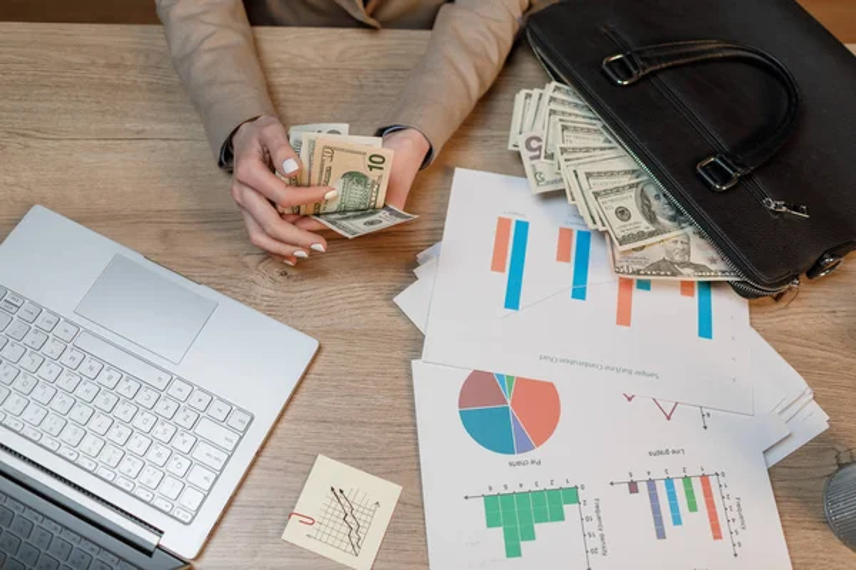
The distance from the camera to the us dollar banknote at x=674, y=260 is 92cm.
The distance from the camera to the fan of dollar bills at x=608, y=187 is 93cm.
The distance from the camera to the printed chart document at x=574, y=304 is 91cm.
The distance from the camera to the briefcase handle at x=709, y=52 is 95cm.
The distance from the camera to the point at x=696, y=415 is 88cm.
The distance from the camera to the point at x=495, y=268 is 92cm.
